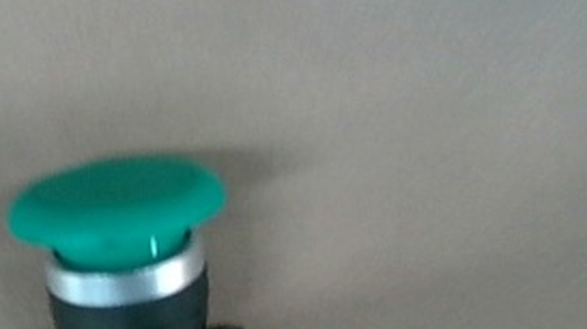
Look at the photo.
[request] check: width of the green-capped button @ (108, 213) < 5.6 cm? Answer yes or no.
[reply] Yes.
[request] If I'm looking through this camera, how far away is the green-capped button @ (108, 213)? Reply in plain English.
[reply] Looking through the camera, the green-capped button @ (108, 213) is about 0.142 m away.
